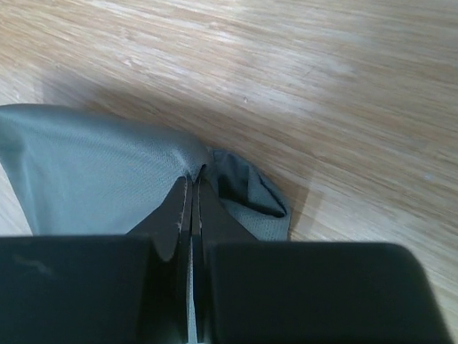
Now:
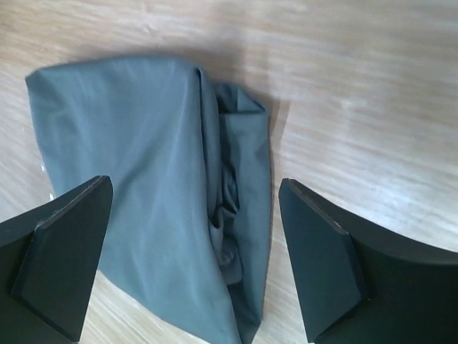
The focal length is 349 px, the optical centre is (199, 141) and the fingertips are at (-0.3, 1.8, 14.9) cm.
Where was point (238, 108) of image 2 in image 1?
[250, 197]
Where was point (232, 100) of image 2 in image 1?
[240, 178]
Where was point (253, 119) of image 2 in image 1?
[270, 223]
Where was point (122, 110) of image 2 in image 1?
[95, 181]
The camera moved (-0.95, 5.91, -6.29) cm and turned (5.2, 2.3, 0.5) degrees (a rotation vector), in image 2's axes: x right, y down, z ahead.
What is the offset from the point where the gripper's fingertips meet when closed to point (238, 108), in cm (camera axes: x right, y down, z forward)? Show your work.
In image 1: (250, 197)
Lens distortion: small
Without the rotation = (250, 197) rotated by (-5.2, -2.3, -0.5) degrees = (237, 229)
Shift in y = 229 - 108 = 121 px
Pixels from centre = 229 - 141 = 88 px
Depth = (focal length · move down - pixels from centre · move ahead) / shift = (349 · 5.91 - 88 · (-6.29)) / 121 = (2062.59 - (-553.52)) / 121 = 2616.11 / 121 = 21.6 cm
Right of the camera = (x - centre x) · depth / focal length = (238 - 199) · 21.6 / 349 = 2.4 cm
Down from the camera = (y - centre y) · depth / focal length = (108 - 141) · 21.6 / 349 = -2.0 cm
Offset = (right, down, depth) - fingertips = (2.4, -2.0, 21.6) - (-0.3, 1.8, 14.9) = (2.7, -3.8, 6.7) cm
If I closed now, would that point be between the fingertips? no
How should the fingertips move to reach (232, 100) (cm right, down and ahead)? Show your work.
In image 1: (240, 178)
Lens distortion: small
Without the rotation = (240, 178) rotated by (-5.2, -2.3, -0.5) degrees = (227, 210)
Shift in y = 210 - 100 = 110 px
Pixels from centre = 210 - 141 = 69 px
Depth = (focal length · move down - pixels from centre · move ahead) / shift = (349 · 5.91 - 69 · (-6.29)) / 110 = (2062.59 - (-434.01)) / 110 = 2496.6 / 110 = 22.7 cm
Right of the camera = (x - centre x) · depth / focal length = (232 - 199) · 22.7 / 349 = 2.1 cm
Down from the camera = (y - centre y) · depth / focal length = (100 - 141) · 22.7 / 349 = -2.7 cm
Offset = (right, down, depth) - fingertips = (2.1, -2.7, 22.7) - (-0.3, 1.8, 14.9) = (2.4, -4.5, 7.8) cm
If I closed now, would that point be between the fingertips? no
